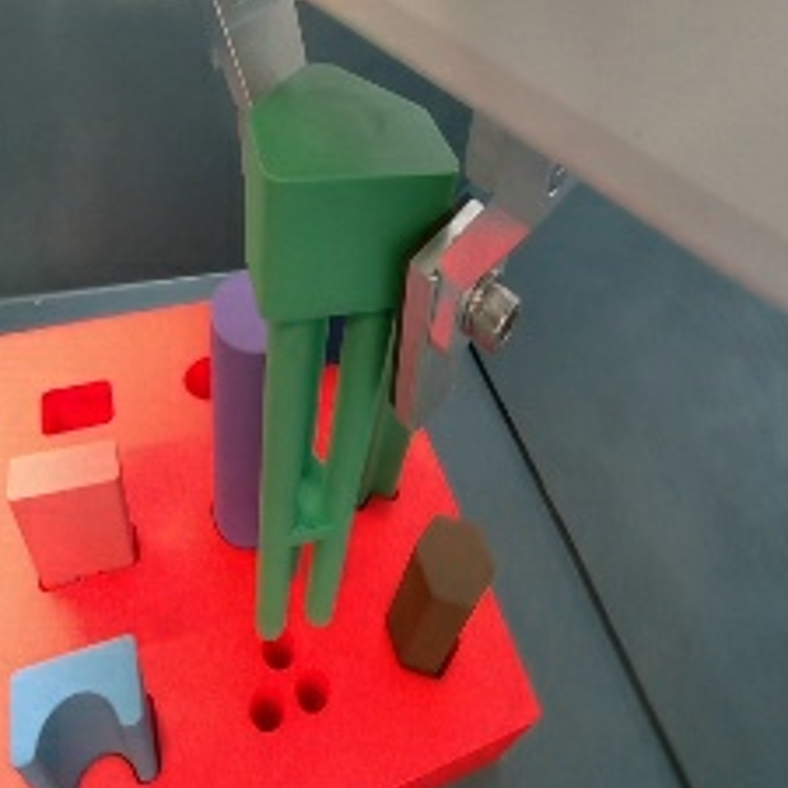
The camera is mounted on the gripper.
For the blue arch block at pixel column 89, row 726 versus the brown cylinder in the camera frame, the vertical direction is down.
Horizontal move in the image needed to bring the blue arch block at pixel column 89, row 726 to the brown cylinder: right.
